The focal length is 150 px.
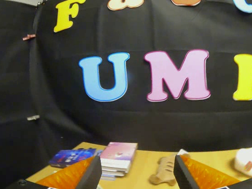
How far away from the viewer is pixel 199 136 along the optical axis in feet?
2.436

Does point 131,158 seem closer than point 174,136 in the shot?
Yes

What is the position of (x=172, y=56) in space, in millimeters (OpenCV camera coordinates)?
(241, -233, 737)

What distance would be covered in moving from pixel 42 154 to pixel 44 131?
0.753 ft

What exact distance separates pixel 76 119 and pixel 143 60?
66.2cm

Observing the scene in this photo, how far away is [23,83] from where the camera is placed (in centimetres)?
101.5

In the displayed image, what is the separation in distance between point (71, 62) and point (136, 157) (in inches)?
32.53

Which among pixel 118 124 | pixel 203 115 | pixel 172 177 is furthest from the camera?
pixel 118 124

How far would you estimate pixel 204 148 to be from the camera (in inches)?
29.18

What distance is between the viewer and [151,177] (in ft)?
1.790

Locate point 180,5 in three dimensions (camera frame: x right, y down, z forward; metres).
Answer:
(0.294, -0.595, 0.673)

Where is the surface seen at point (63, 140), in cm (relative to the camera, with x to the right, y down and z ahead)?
(-53.4, 43.7, 111.8)

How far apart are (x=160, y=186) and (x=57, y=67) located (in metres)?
1.087

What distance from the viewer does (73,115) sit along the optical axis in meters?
1.043

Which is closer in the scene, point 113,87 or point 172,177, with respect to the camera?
point 172,177

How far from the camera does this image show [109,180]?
0.566m

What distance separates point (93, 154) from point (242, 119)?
0.839 meters

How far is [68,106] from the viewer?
1.048 metres

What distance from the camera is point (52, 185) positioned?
0.273ft

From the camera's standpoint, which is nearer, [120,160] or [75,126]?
[120,160]

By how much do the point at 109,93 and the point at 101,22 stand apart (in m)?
0.538

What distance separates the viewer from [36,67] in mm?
1095

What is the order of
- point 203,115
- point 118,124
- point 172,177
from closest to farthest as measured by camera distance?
point 172,177 → point 203,115 → point 118,124
